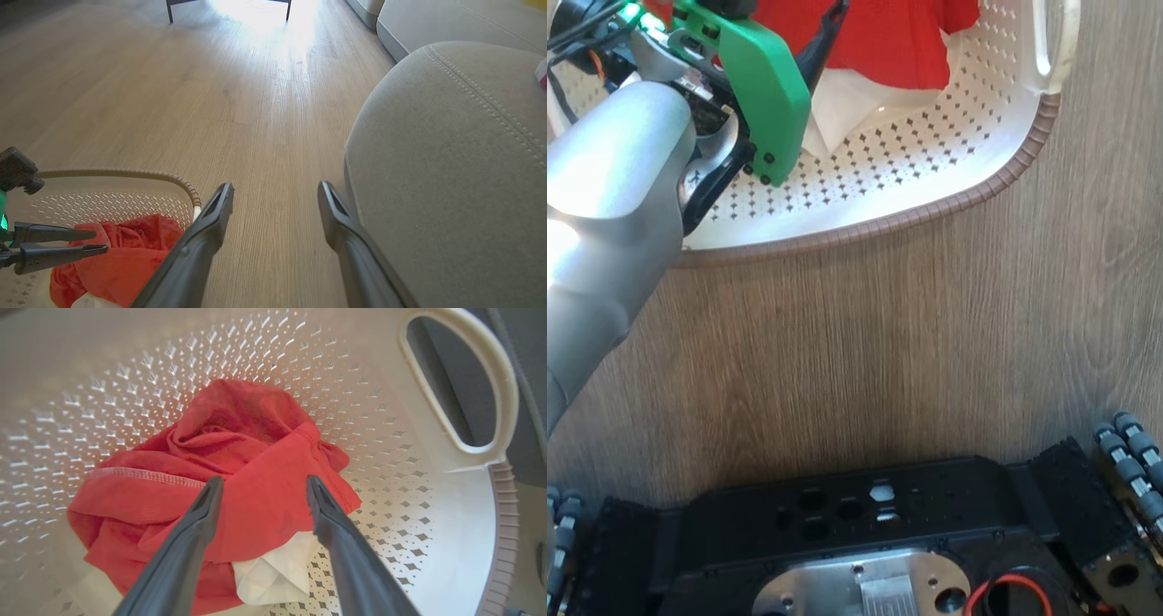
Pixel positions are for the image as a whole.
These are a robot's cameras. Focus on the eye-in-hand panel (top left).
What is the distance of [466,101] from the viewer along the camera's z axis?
0.664 ft

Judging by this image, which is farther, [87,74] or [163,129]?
[87,74]

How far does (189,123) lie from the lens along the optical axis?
0.598 metres

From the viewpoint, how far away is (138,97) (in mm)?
653

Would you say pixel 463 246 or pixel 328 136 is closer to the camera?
pixel 463 246

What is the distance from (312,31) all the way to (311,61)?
414mm

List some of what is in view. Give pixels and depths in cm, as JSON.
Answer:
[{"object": "seat", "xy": [448, 171], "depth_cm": 20.1}, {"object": "wooden floor", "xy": [213, 107], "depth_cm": 66.3}]

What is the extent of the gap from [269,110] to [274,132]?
0.110 meters

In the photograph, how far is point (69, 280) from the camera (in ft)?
0.879

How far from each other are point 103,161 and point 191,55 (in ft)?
1.880

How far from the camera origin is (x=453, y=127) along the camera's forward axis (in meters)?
0.205

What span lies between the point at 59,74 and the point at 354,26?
159.7 cm

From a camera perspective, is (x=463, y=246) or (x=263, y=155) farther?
(x=263, y=155)

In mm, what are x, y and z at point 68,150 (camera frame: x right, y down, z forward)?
(-487, -5, 492)

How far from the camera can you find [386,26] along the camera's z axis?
1.111 m

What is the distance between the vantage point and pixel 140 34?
969mm

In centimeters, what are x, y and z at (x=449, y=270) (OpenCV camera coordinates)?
(15.8, 10.5, 18.1)

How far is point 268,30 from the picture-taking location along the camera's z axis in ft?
3.845
